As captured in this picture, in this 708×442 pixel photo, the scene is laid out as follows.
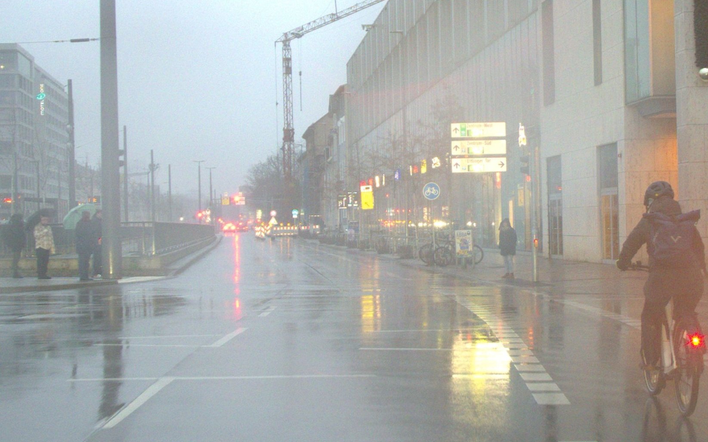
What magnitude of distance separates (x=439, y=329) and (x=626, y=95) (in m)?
13.0

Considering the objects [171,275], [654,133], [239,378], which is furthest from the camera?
[654,133]

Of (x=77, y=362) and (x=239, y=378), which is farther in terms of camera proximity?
(x=77, y=362)

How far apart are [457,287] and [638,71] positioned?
9840 millimetres

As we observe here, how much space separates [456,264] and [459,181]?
18.4 feet

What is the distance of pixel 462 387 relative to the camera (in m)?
47.3

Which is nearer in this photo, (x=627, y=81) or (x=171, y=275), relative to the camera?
(x=171, y=275)

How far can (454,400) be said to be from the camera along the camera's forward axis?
47.1 meters

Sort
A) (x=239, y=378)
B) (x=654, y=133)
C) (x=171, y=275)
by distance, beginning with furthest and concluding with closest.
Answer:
1. (x=654, y=133)
2. (x=171, y=275)
3. (x=239, y=378)

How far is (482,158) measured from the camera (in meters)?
47.3

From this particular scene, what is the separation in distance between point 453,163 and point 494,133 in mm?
1614

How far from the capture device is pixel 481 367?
1865 inches

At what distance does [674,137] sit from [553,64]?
475 inches

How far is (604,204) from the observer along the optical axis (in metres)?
45.6

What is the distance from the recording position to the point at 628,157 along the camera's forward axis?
153ft

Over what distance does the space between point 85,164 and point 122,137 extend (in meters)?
5.84

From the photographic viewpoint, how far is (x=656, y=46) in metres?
39.7

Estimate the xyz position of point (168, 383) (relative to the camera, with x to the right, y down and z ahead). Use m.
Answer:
(-1.57, 1.37, 12.52)

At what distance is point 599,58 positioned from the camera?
153 feet

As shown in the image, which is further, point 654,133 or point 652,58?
point 652,58

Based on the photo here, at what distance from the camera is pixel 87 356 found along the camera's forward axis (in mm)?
30105

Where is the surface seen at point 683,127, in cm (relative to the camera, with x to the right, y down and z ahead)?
(928, -260, 4147)

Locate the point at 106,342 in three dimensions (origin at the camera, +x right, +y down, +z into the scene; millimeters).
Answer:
(-5868, 2858, 35075)
